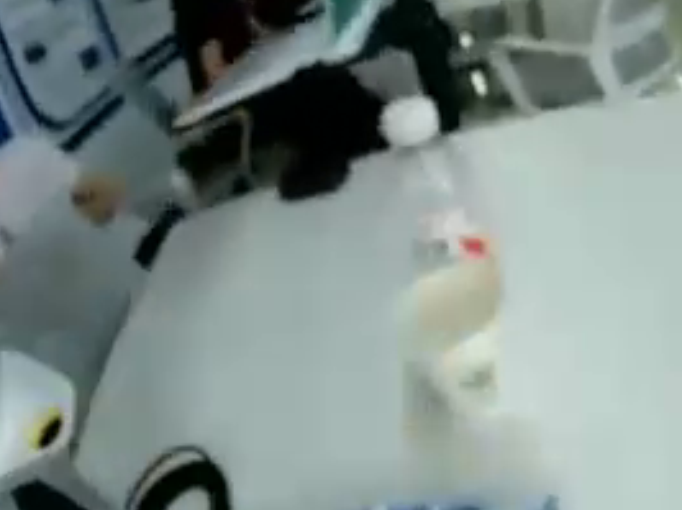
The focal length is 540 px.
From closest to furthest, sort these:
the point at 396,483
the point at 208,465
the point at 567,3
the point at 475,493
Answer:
the point at 475,493 < the point at 396,483 < the point at 208,465 < the point at 567,3

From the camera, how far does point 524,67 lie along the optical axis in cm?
138.5

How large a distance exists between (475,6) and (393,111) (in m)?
1.732

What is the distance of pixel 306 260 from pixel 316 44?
0.323m

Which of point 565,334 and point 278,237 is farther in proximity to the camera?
point 278,237

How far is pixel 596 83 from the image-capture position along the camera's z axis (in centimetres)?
124.4

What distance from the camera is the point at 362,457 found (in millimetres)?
342

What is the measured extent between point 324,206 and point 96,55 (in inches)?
96.00

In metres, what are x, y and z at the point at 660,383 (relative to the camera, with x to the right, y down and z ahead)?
(0.195, 0.079, 0.287)

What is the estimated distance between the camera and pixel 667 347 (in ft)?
1.000

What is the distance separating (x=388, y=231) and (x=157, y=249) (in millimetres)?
371

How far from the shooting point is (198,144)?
1875mm

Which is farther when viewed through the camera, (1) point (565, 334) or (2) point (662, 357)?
(1) point (565, 334)

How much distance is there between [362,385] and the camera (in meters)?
0.391

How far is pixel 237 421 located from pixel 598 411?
27.4 cm

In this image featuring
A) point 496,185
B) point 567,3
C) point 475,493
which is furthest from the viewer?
point 567,3

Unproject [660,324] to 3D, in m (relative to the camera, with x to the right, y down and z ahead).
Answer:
(0.216, 0.046, 0.322)

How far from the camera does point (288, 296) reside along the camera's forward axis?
519 millimetres

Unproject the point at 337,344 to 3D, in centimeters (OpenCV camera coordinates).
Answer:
(-0.4, 7.1, 43.8)

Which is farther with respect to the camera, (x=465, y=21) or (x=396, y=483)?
(x=465, y=21)

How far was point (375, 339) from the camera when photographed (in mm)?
424

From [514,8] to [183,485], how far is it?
6.155ft

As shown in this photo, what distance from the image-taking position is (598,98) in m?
1.260
